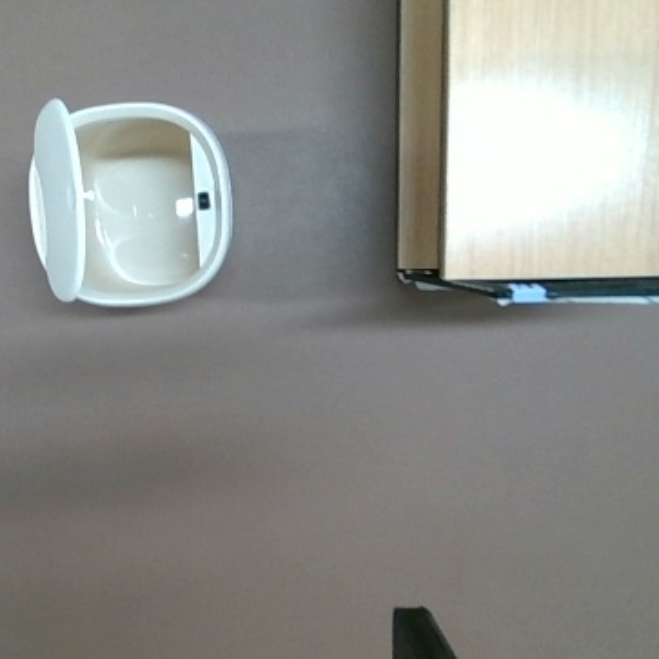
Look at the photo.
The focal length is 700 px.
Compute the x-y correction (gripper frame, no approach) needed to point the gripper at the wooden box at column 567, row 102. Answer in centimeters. It's 20.4 centimeters to the right and 17.3 centimeters up.
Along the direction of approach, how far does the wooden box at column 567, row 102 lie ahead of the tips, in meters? 0.281 meters.
